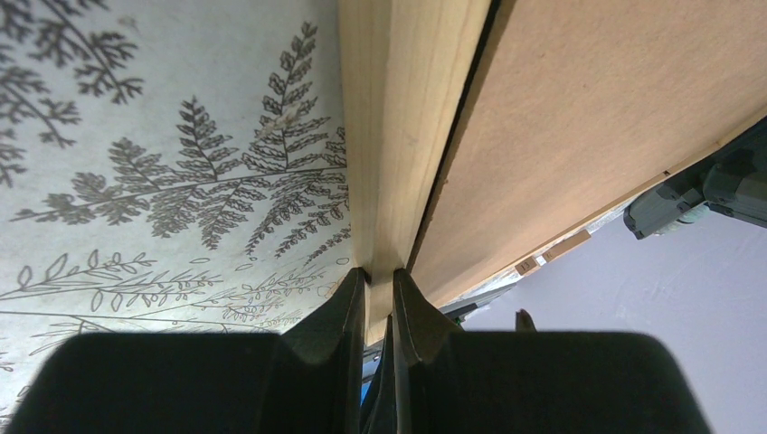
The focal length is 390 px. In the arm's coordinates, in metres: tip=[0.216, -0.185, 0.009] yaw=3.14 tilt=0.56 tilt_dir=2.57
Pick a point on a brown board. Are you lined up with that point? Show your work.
Brown board: pixel (616, 86)
Going straight down, the gripper lands at: (368, 249)
Error right in the image ≈ 0.082 m
Error up in the image ≈ 0.054 m
Image right, in the arm's axes = (cos(yaw), sin(yaw)) = (cos(3.14), sin(3.14)) = (-1.000, 0.002)
Image up, in the arm's axes = (-sin(yaw), cos(yaw)) = (-0.002, -1.000)
Move = error right × image right + error up × image up = 0.082 × (-1.000, 0.002) + 0.054 × (-0.002, -1.000) = (-0.082, -0.054) m
New position = tip + move = (0.216, -0.185) + (-0.082, -0.054) = (0.134, -0.239) m
Distance to move = √((-0.082)² + (-0.054)²) = 0.098 m
Lined up (within 0.02 m)? 0.098 ≥ 0.02, so no
